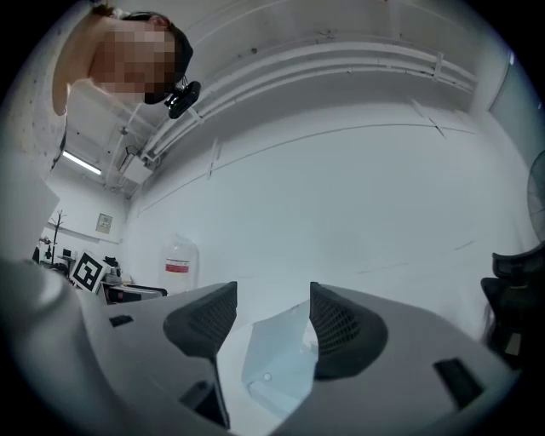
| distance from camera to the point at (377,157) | 72.1 centimeters |
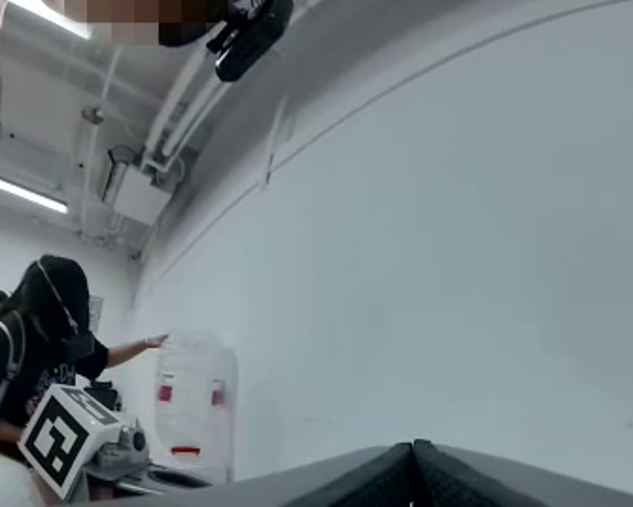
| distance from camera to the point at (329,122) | 119.2 centimeters |
